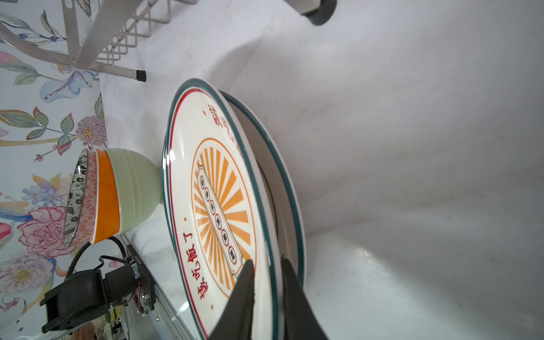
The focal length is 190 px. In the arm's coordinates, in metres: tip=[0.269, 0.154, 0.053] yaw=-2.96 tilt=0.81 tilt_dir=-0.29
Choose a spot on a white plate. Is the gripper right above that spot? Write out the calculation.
White plate: at (214, 186)
Spot straight below the gripper: (307, 235)
Error right in the image ≈ -0.079 m
Error up in the image ≈ 0.022 m
Image right, in the arm's axes = (cos(yaw), sin(yaw)) = (cos(-2.96), sin(-2.96)) = (-0.984, -0.181)
Image up, in the arm's axes = (-sin(yaw), cos(yaw)) = (0.181, -0.984)
Move = error right * image right + error up * image up = -0.079 * (-0.984, -0.181) + 0.022 * (0.181, -0.984) = (0.082, -0.007) m
Target = tip + move = (0.269, 0.154) + (0.082, -0.007) = (0.351, 0.147) m
Distance to move = sqrt(0.082^2 + (-0.007)^2) = 0.082 m
Lined up (within 0.02 m)? 0.082 >= 0.02, so no
